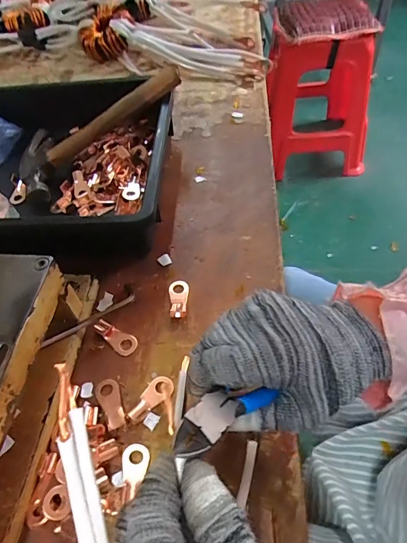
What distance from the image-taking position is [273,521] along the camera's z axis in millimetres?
245

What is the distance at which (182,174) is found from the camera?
46.7cm

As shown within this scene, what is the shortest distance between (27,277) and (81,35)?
1.843ft

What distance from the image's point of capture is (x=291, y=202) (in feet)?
4.391

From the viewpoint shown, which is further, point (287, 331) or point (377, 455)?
point (377, 455)

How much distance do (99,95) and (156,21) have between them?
0.333 metres

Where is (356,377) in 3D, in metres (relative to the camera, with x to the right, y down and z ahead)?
(0.089, 0.062, 0.227)

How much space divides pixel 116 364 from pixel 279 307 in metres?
0.156

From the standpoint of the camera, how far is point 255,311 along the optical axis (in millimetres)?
233

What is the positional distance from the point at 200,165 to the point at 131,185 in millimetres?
95

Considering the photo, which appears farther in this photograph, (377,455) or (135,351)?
(377,455)

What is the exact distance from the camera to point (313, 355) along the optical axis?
8.43 inches

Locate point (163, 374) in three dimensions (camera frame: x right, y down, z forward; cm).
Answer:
(-3.2, 8.4, 31.2)

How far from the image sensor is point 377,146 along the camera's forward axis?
142.5 cm

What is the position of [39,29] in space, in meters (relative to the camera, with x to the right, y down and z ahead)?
(-0.288, -0.423, 0.679)

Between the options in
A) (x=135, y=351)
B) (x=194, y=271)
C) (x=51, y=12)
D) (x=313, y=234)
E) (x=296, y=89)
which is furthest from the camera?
(x=296, y=89)

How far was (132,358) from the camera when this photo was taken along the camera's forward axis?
1.059 feet

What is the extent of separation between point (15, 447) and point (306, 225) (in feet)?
3.755

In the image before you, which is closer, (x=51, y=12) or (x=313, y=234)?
(x=51, y=12)

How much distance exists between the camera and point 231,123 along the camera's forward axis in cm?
51.2

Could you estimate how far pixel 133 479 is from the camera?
0.262m

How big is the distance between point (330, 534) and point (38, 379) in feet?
1.042

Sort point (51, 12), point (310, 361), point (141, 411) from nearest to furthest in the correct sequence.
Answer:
point (310, 361) < point (141, 411) < point (51, 12)
